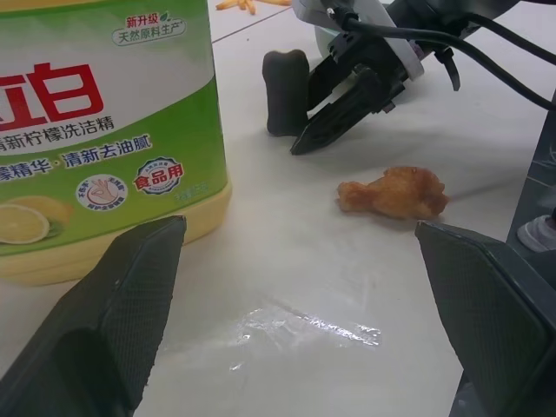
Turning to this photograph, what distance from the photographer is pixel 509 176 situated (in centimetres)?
27.3

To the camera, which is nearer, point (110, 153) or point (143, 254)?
point (143, 254)

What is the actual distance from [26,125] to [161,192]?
0.06 meters

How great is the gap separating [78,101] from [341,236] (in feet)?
0.56

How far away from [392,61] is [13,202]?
238 millimetres

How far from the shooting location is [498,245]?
7.4 cm

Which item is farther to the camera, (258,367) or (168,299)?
(258,367)

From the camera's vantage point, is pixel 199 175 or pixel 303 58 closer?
pixel 199 175

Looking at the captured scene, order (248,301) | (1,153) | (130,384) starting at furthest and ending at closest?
1. (248,301)
2. (1,153)
3. (130,384)

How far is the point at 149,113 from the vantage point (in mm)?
143

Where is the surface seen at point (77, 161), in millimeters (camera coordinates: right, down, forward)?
(-84, -20, 142)

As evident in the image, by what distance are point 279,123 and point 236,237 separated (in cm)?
11.0

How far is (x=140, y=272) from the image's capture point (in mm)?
68

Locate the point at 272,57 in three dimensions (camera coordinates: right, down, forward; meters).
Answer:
(-0.004, -0.114, 0.257)

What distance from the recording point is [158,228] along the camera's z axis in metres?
0.08

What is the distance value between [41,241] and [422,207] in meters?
0.21

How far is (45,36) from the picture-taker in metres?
0.11

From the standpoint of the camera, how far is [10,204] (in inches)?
5.71

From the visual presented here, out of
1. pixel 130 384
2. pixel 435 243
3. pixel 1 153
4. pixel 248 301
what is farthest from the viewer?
pixel 248 301

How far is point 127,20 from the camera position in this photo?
4.74 inches

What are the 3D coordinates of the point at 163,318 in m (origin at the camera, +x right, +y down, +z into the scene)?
(-0.027, 0.026, 0.082)

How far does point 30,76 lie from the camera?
4.65 inches

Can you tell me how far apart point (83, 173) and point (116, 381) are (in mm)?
110
